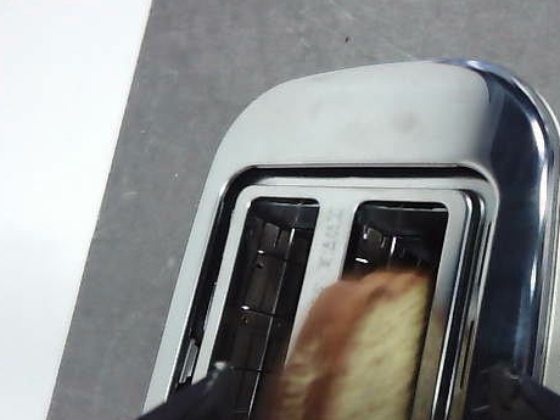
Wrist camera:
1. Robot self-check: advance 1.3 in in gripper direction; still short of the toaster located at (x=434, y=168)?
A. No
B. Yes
B
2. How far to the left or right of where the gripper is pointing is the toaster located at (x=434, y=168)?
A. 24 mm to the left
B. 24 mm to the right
B
